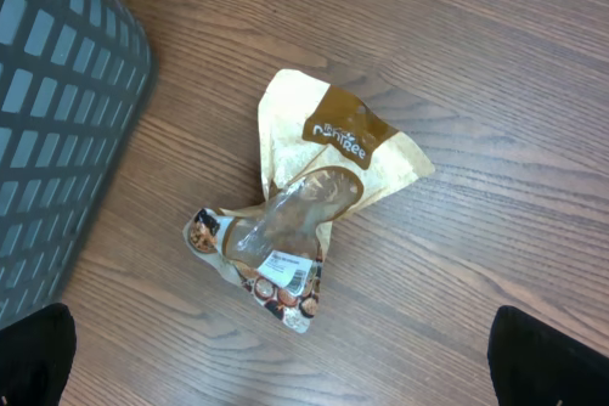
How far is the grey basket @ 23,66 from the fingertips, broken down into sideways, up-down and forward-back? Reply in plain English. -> In the end effector's own frame, reaching the grey basket @ 23,66 takes a move of 6.0 inches left, 1.4 inches up and 6.8 inches forward.
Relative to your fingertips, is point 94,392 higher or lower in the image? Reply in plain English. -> In the image, point 94,392 appears lower than the fingertips.
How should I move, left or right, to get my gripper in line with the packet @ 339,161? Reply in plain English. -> The lateral correction needed for the packet @ 339,161 is to the right.
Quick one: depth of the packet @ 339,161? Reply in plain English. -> The packet @ 339,161 appears at a camera distance of 12.8 inches.
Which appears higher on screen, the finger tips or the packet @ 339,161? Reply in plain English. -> In the image, the packet @ 339,161 appears higher than the finger tips.
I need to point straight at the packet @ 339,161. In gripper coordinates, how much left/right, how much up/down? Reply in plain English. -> The alignment correction needed for the packet @ 339,161 in the tool frame is 2.0 inches right and 2.0 inches down.
